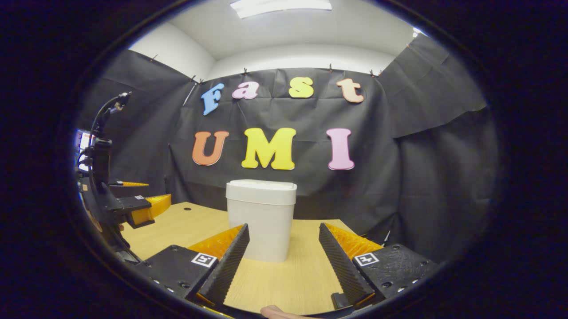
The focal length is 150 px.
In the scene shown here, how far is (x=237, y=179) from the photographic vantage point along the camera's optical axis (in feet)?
2.97

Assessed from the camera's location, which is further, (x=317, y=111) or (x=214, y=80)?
(x=214, y=80)

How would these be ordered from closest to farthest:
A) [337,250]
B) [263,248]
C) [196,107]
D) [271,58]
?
[337,250]
[263,248]
[196,107]
[271,58]

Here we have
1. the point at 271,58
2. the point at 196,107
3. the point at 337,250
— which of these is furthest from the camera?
the point at 271,58

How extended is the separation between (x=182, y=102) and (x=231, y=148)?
2.594 feet

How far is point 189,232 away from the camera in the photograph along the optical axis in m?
0.45

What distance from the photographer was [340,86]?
898mm

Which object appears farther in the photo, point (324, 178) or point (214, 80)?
point (214, 80)

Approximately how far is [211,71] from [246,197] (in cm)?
196.8

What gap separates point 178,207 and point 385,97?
183.7 centimetres

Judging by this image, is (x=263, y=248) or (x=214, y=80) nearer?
(x=263, y=248)

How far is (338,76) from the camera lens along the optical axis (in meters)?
0.91

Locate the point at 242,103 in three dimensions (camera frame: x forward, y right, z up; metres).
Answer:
(0.983, -0.335, 0.542)

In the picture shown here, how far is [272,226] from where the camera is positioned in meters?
0.34

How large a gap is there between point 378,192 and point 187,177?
4.531 feet

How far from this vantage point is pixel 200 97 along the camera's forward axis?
3.342 ft

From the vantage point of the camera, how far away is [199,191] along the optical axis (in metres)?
0.92

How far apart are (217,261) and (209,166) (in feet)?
3.27

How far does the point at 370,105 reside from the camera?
82.2 centimetres

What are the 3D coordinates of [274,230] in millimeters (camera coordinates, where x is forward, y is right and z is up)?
(344, -30, -200)

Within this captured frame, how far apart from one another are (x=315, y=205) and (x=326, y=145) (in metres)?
0.43

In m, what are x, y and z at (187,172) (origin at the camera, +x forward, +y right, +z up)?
(0.923, -0.764, -0.069)

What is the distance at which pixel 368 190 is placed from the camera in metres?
0.80
